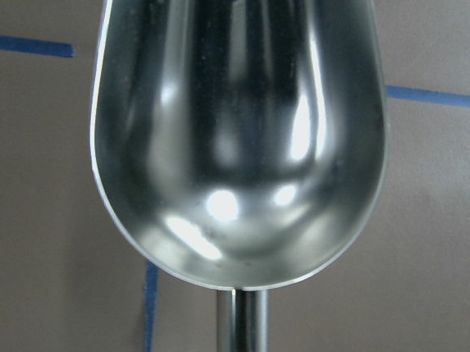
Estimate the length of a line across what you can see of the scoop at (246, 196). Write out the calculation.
Actual size: about 10.0 cm
Edge pixels: (101, 196), (376, 196)
Size in pixels = 376 - 101 = 275 px
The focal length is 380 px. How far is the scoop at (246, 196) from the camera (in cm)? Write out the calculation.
Distance from the camera = focal length * actual size / size in pixels = 380 * 10.0 / 275 = 13.8 cm
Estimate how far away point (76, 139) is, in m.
0.289
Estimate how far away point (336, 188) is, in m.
0.137
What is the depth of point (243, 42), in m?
0.136
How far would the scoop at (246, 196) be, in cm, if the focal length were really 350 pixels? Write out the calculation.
Distance from the camera = focal length * actual size / size in pixels = 350 * 10.0 / 275 = 12.7 cm
